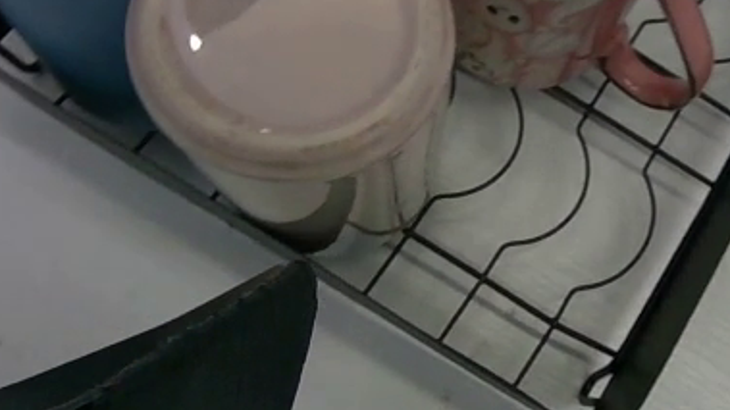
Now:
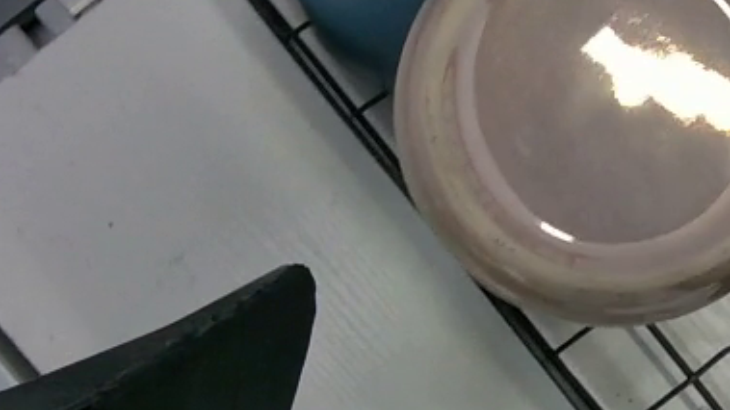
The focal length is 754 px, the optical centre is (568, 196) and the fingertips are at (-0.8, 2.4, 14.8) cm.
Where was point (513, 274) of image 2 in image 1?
[250, 156]
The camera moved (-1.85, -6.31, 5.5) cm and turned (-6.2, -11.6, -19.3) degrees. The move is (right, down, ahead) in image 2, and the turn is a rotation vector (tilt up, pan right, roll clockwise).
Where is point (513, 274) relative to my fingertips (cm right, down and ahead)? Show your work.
In image 1: (250, 156)
Lens distortion: small
With the camera's turn undone = (250, 156) rotated by (6.2, 11.6, 19.3) degrees = (454, 5)
Shift in y = 5 - 274 = -269 px
Pixels from centre = 5 - 196 = -191 px
Depth = (focal length * move down - pixels from centre * move ahead) / shift = (754 * (-6.31) - (-191) * 5.5) / (-269) = (-4757.74 - (-1050.5)) / (-269) = -3707.24 / (-269) = 13.8 cm
Right of the camera = (x - centre x) * depth / focal length = (513 - 568) * 13.8 / 754 = -1.0 cm
Down from the camera = (y - centre y) * depth / focal length = (274 - 196) * 13.8 / 754 = 1.4 cm
From the fingertips = (right, down, depth) - fingertips = (-1.0, 1.4, 13.8) - (-0.8, 2.4, 14.8) = (-0.2, -1.0, -1.0) cm
Would closing now pinch that exact spot? maybe
